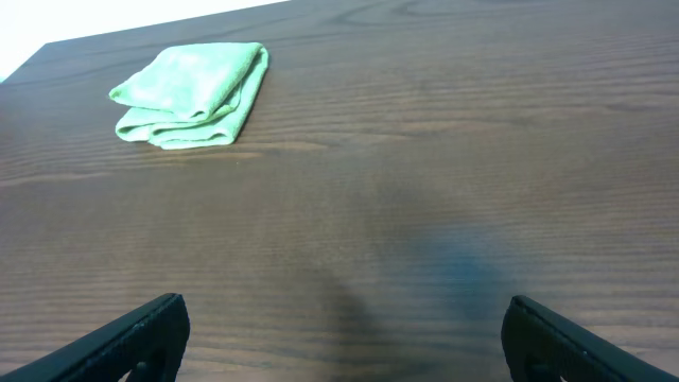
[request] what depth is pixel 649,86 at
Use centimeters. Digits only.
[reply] 29.5
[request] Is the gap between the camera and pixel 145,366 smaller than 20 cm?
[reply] yes
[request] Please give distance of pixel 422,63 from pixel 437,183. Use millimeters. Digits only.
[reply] 168
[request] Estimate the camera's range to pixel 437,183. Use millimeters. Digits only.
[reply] 265
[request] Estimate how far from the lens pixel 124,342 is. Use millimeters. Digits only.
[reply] 70
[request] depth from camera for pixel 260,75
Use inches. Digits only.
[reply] 15.4
